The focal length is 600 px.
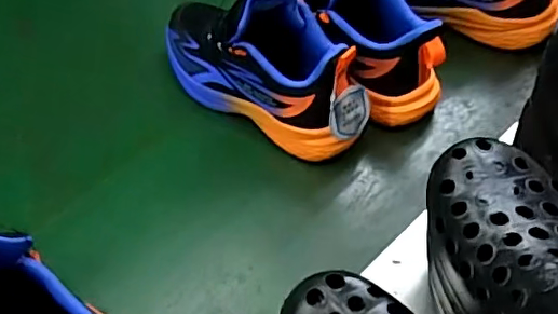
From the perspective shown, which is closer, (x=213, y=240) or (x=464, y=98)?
(x=213, y=240)

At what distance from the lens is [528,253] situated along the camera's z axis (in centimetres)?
29.4

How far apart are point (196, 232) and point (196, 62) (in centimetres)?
17.8

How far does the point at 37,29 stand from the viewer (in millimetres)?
745

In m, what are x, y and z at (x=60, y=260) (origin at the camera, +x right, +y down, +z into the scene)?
(-0.187, 0.089, 0.520)

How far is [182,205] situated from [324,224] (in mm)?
132

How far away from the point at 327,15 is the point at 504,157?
252mm

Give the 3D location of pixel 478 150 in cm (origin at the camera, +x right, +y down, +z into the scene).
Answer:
(11.6, -0.4, 34.9)

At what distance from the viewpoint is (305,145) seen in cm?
55.8

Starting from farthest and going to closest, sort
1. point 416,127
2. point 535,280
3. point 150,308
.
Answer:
1. point 416,127
2. point 150,308
3. point 535,280

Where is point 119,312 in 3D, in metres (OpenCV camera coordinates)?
(-0.131, 0.128, 0.492)

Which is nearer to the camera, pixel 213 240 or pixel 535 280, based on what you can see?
pixel 535 280

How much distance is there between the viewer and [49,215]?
55.5 centimetres

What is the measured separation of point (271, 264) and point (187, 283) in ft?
0.240

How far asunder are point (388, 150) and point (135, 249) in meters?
0.254

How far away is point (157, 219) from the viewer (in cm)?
55.1

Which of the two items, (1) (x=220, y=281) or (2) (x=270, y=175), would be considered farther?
(2) (x=270, y=175)

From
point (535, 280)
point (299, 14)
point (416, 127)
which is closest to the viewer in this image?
point (535, 280)

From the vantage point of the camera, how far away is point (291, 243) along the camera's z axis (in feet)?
1.698

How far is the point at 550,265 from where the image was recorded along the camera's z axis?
0.285 m

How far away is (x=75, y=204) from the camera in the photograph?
564mm

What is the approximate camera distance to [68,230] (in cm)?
54.3

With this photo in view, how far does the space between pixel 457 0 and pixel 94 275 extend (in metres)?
0.458
